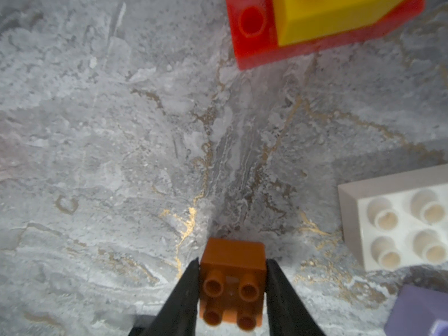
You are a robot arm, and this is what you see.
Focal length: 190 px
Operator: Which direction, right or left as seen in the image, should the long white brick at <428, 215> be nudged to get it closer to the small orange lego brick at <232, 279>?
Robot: left
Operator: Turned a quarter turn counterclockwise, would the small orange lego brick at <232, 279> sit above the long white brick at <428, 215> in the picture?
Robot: no
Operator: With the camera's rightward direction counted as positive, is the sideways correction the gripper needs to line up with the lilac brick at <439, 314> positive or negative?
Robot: positive
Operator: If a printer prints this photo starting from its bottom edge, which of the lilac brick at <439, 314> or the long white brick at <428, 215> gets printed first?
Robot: the lilac brick
